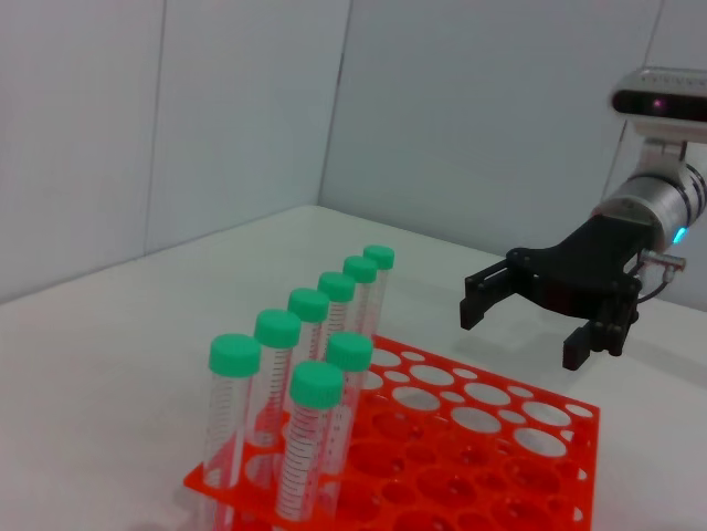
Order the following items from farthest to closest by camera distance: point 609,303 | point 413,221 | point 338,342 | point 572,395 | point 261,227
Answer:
point 413,221 > point 261,227 > point 572,395 > point 609,303 > point 338,342

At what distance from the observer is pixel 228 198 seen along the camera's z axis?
777 millimetres

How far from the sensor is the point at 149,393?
448 millimetres

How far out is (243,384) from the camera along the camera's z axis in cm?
27.9

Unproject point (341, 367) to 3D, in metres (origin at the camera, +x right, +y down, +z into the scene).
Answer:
(-0.002, 0.044, 0.295)

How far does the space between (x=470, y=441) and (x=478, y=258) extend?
543mm

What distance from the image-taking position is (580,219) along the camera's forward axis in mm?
878

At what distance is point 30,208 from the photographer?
523 millimetres

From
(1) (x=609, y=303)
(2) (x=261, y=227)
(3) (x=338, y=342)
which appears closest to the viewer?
(3) (x=338, y=342)

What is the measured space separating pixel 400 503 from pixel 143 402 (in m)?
0.203

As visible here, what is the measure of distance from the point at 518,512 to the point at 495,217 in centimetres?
63.3

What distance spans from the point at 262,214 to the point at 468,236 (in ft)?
0.944

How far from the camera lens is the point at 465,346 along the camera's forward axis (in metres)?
0.613

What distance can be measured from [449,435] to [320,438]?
0.375 feet

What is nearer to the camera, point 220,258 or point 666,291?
point 220,258

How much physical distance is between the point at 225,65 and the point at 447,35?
0.328 m

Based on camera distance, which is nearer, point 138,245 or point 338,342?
point 338,342

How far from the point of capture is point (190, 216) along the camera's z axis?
2.365ft

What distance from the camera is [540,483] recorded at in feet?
1.141

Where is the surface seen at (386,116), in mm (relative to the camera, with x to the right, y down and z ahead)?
(55, -210, 932)

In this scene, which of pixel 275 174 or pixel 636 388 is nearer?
pixel 636 388

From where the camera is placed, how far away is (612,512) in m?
0.421

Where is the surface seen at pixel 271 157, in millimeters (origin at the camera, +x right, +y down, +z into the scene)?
(-93, -138, 837)
